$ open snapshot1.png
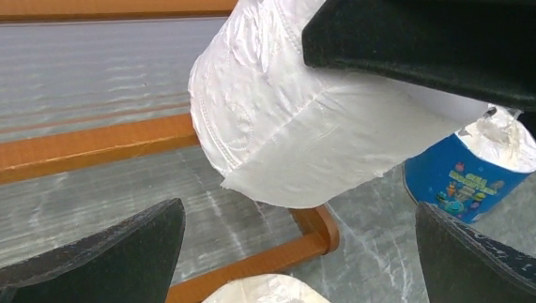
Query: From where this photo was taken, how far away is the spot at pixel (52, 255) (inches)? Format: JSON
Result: {"estimate_in": 3.8}
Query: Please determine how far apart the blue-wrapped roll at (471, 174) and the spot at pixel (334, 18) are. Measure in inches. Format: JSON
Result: {"estimate_in": 12.7}
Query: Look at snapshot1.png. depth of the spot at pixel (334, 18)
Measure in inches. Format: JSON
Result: {"estimate_in": 4.9}
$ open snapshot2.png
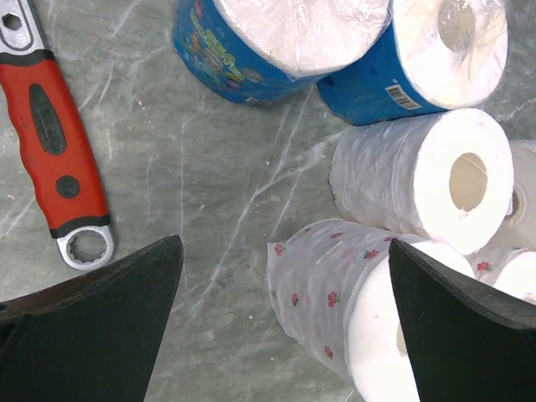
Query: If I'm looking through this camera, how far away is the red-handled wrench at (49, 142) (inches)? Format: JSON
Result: {"estimate_in": 8.8}
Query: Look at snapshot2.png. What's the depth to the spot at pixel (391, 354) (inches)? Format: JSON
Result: {"estimate_in": 8.1}
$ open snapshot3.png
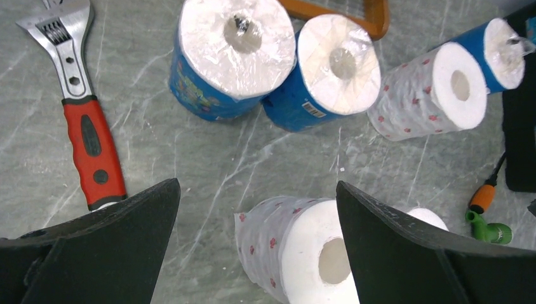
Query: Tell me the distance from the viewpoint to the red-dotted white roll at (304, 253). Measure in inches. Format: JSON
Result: {"estimate_in": 9.0}
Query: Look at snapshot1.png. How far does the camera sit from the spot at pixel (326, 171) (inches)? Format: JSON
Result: {"estimate_in": 6.7}
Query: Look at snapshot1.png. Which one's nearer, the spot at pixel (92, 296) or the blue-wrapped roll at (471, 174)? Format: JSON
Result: {"estimate": "spot at pixel (92, 296)"}
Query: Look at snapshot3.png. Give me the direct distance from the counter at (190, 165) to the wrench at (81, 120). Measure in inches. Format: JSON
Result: {"estimate_in": 4.4}
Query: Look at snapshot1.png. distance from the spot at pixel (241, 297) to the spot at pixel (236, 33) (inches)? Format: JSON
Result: {"estimate_in": 5.6}
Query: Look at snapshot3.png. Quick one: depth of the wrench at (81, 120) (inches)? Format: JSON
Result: {"estimate_in": 10.1}
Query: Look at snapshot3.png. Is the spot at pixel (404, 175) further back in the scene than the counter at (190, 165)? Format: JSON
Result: {"estimate": true}
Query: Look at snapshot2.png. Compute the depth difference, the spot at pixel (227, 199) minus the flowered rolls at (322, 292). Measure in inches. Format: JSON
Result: {"estimate_in": 2.2}
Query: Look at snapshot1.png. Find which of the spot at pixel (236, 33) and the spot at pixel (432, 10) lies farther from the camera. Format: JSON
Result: {"estimate": "spot at pixel (236, 33)"}
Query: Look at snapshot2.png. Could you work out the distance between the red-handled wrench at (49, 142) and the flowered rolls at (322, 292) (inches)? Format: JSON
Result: {"estimate_in": 7.4}
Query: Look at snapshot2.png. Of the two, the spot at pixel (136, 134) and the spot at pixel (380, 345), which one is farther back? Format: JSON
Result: {"estimate": "spot at pixel (136, 134)"}
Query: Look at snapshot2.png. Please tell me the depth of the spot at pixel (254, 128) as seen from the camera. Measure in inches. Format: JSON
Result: {"estimate_in": 11.2}
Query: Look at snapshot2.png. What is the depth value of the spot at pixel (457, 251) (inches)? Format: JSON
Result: {"estimate_in": 8.8}
